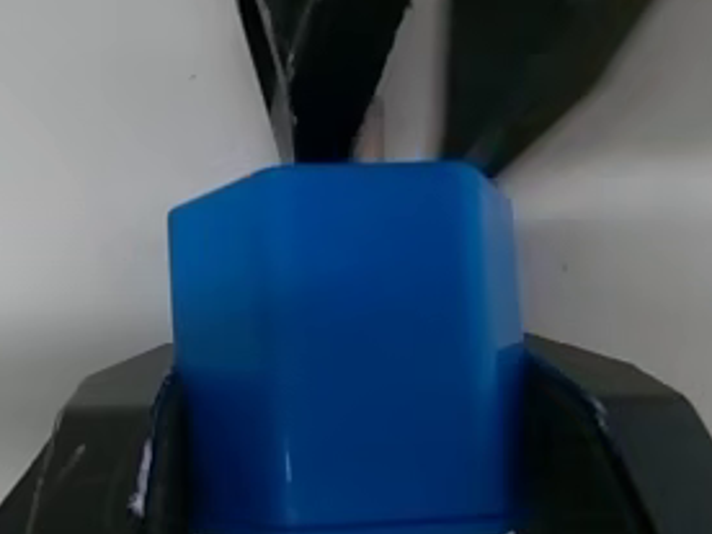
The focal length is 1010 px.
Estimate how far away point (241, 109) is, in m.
0.10
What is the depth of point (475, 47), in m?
0.08
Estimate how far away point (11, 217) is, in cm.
10.3
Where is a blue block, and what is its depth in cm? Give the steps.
Location: (344, 295)
Opposite edges: (175, 366), (523, 344)
Size in pixels = sqrt((523 - 175)^2 + (366 - 344)^2) = 349 px
Physical size ≈ 3.0 cm
Distance = focal length * physical size / size in pixels = 1010 * 3.0 / 349 = 8.7 cm
